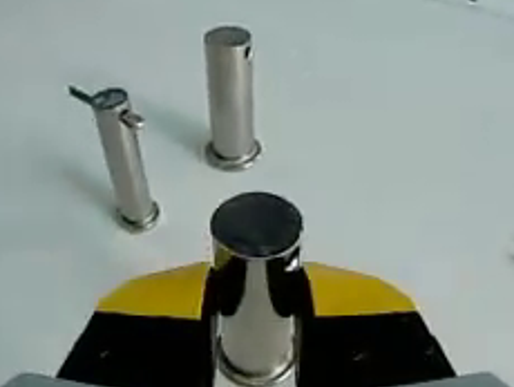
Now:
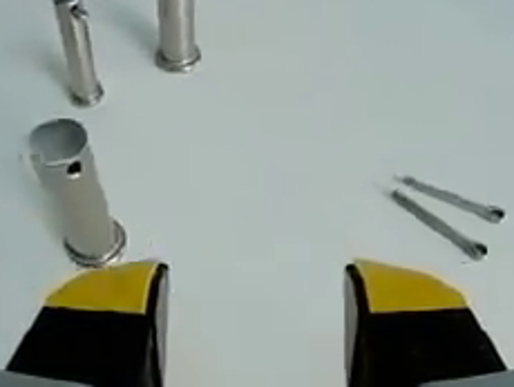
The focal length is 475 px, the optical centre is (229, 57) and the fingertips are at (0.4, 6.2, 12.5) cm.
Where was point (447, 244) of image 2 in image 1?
out of view
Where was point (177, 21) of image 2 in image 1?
[236, 110]
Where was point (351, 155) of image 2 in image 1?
[466, 227]
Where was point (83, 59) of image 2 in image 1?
[134, 173]
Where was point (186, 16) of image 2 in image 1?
[245, 104]
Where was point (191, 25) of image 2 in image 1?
[250, 114]
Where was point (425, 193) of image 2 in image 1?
out of view
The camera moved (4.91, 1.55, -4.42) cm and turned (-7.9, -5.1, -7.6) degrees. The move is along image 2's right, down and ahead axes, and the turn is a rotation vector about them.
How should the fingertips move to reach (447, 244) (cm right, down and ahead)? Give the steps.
Match in image 1: out of view, so can't triangulate
Depth by eye ≈ 17.7 cm
Right of the camera ≈ 9.3 cm
Down from the camera ≈ 8.0 cm
From the fingertips = (right, down, depth) - fingertips = (9.3, 8.0, 17.7) - (0.4, 6.2, 12.5) = (8.9, 1.8, 5.2) cm
Between the fingers? no
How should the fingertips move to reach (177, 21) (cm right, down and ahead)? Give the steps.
Match in image 1: (236, 110)
Lens distortion: small
Corrected for the turn = (236, 110) rotated by (7.9, 5.1, 7.6) degrees = (275, 48)
Disparity in x = 275 - 177 = 98 px
Pixels from centre = 275 - 229 = 46 px
Depth = (focal length * move right - pixels from centre * move ahead) / disparity = (475 * 4.91 - 46 * (-4.42)) / 98 = (2332.25 - (-203.32)) / 98 = 2535.57 / 98 = 25.9 cm
Right of the camera = (x - centre x) * depth / focal length = (177 - 229) * 25.9 / 475 = -2.8 cm
Down from the camera = (y - centre y) * depth / focal length = (21 - 57) * 25.9 / 475 = -2.0 cm
From the fingertips = (right, down, depth) - fingertips = (-2.8, -2.0, 25.9) - (0.4, 6.2, 12.5) = (-3.2, -8.2, 13.4) cm
Between the fingers? no
